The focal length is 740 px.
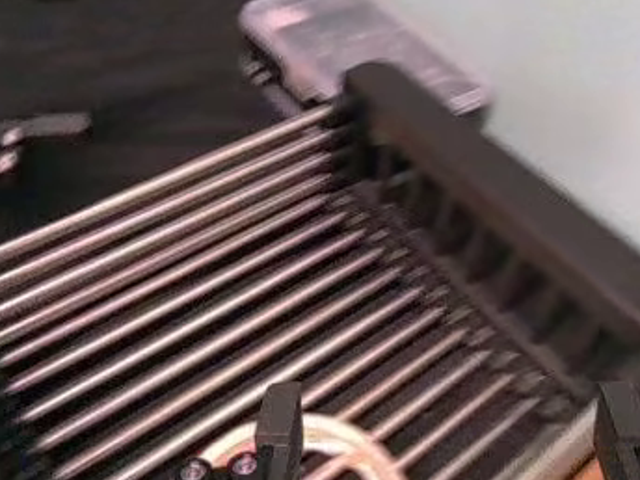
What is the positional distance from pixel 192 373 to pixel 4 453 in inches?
3.08

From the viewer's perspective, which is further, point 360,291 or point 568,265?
point 360,291

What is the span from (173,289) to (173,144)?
11.8cm

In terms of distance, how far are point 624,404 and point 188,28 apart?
46.2cm

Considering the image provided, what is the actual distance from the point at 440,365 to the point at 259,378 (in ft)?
0.280

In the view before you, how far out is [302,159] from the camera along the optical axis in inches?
15.05

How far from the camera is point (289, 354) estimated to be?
0.359 metres

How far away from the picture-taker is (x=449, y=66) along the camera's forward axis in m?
0.441

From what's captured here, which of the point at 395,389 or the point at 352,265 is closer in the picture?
the point at 395,389

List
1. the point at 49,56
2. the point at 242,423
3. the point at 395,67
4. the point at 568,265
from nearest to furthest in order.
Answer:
the point at 568,265 → the point at 242,423 → the point at 395,67 → the point at 49,56

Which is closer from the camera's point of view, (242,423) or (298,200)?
(242,423)

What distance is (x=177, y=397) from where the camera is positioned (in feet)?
1.087

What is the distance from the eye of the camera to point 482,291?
36.4cm

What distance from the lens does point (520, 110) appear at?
16.97 inches

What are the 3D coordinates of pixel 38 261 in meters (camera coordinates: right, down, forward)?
(-0.113, 0.008, 0.316)

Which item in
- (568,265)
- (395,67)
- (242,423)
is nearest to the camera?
(568,265)

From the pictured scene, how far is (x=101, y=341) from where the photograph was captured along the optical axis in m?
0.348

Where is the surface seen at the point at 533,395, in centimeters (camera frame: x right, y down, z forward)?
(9.8, 7.2, 33.5)

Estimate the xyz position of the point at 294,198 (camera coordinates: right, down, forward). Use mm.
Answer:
(-13, -23, 396)

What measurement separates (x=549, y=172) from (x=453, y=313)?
12.2 centimetres

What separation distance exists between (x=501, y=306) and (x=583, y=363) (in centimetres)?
5.0

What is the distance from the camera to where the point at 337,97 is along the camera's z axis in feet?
1.211

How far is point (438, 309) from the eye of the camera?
368 mm
